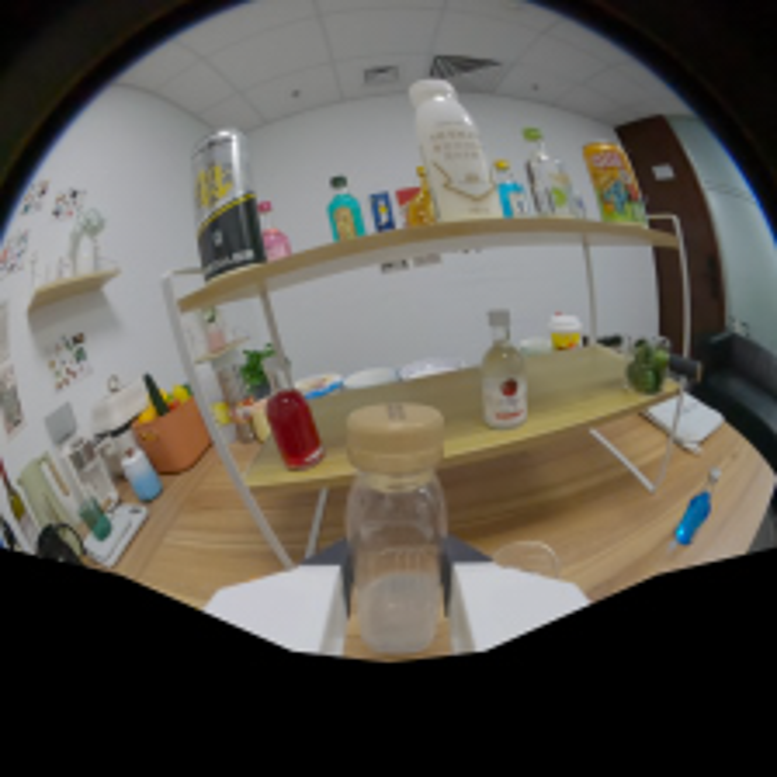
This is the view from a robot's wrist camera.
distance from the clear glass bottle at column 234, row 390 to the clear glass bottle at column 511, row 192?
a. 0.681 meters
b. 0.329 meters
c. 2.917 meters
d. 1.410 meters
a.
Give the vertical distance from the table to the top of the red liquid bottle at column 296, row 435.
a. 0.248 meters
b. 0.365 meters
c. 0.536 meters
a.
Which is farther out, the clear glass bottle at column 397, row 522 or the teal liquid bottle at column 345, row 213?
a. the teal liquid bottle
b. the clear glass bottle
a.
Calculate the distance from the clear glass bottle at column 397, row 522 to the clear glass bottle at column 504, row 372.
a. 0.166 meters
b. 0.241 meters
a.
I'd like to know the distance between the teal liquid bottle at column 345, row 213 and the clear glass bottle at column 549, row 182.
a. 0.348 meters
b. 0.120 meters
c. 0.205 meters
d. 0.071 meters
c.
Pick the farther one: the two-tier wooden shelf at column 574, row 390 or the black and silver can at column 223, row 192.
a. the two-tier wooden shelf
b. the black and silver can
a.
